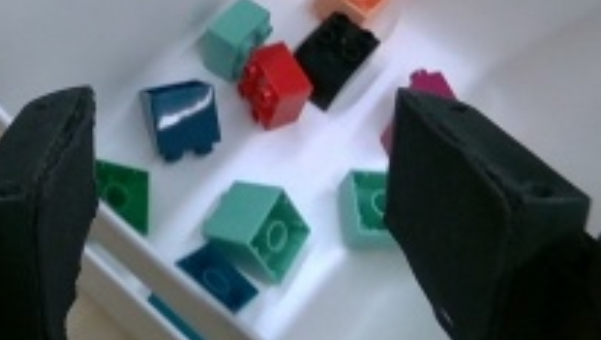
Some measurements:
What distance is point [355, 103] from the camera at in centimetres?
About 35.5 cm.
Quick one: point [10, 74] or point [381, 21], which is farther out from the camera?
That would be point [381, 21].
From where the camera is, is point [474, 312] the more distant one compared to point [349, 126]? (Y/N)
N.
